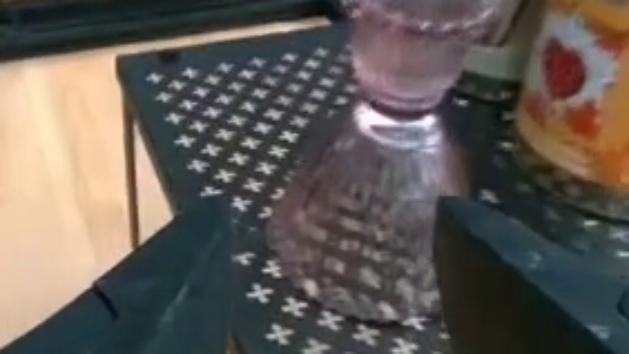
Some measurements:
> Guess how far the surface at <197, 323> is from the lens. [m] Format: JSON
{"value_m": 0.080}
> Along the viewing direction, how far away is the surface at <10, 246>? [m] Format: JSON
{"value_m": 0.407}
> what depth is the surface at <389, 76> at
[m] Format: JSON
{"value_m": 0.196}
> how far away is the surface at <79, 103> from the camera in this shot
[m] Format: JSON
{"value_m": 0.516}
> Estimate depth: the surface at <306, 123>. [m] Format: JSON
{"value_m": 0.289}
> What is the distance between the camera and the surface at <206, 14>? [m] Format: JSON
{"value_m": 0.613}
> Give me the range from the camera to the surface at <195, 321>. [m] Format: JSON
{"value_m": 0.078}
